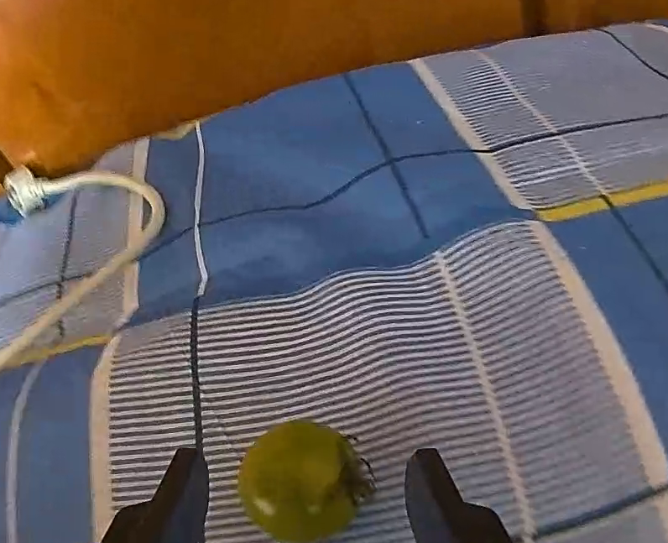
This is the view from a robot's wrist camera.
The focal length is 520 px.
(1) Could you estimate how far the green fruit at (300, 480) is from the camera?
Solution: 12.0 centimeters
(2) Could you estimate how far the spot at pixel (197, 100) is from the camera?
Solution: 31.6 centimeters
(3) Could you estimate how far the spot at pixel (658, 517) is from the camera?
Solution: 10.5 centimeters
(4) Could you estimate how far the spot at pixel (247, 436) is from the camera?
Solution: 15.7 centimeters
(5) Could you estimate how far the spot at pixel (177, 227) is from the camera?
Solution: 23.6 centimeters
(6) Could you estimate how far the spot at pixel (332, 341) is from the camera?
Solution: 17.4 centimeters
